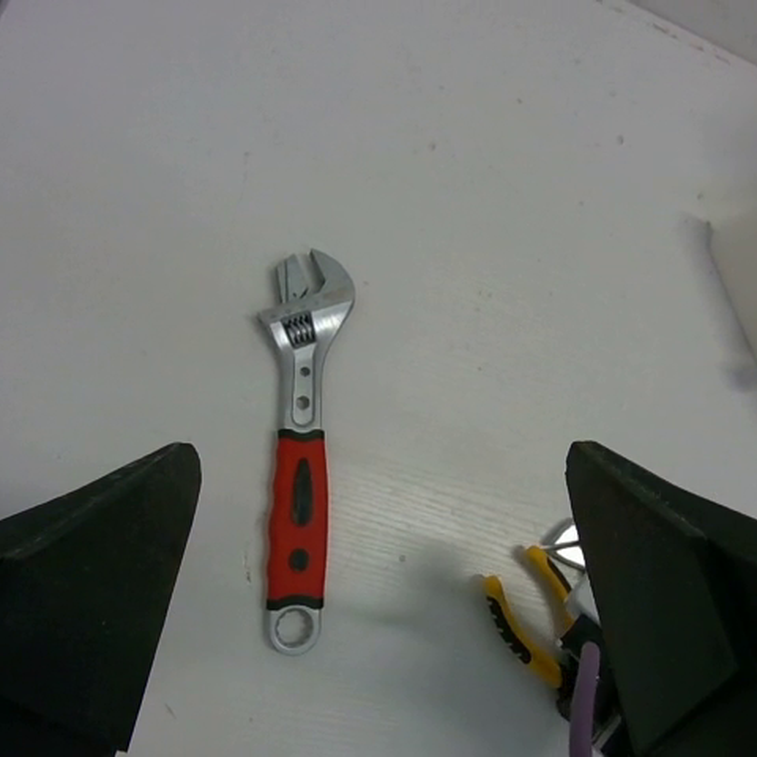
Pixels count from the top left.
If a line-scan sensor read this frame column by column starting from the left edge, which would it capture first, the yellow-handled pliers located at x=543, y=661 or the red-handled wrench located at x=317, y=298?
the red-handled wrench
A point further along the ray from the red-handled wrench located at x=317, y=298 past the yellow-handled pliers located at x=543, y=661 lies on which side of the yellow-handled pliers located at x=543, y=661, right or left?
right
